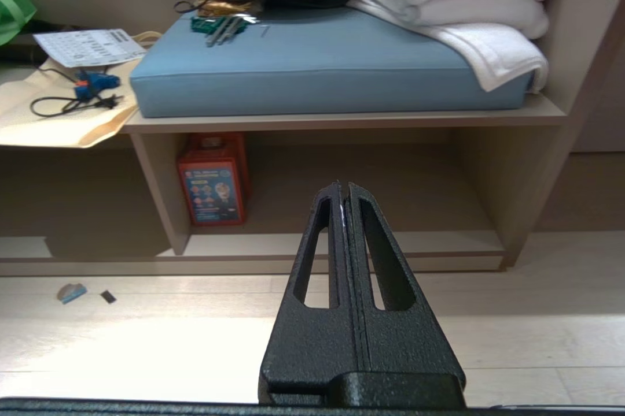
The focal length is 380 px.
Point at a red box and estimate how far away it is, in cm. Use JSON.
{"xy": [207, 165], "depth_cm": 87.0}
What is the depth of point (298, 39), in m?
0.730
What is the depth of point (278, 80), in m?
0.654
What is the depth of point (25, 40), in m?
0.887
